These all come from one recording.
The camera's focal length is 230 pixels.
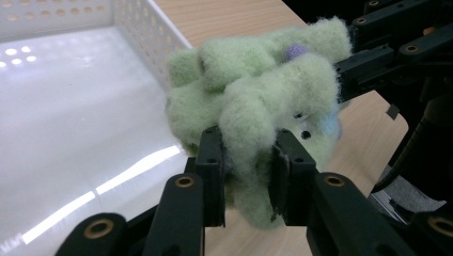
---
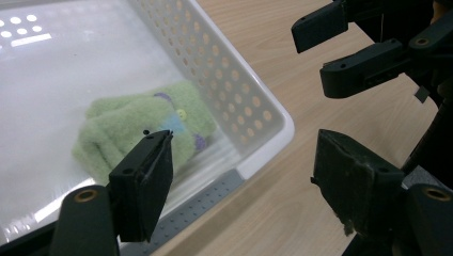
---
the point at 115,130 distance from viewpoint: 15.8 centimetres
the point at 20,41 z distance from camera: 22.1 centimetres
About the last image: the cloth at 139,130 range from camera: 16.6 centimetres
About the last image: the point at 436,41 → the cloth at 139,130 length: 18.1 centimetres
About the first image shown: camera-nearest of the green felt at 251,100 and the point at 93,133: the green felt at 251,100
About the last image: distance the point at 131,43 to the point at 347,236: 31.5 centimetres
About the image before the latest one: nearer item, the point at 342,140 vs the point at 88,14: the point at 88,14
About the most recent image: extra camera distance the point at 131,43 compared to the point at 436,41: 14.8 centimetres
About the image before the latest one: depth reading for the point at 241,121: 7.8 centimetres
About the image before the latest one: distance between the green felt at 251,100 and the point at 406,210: 136.5 centimetres
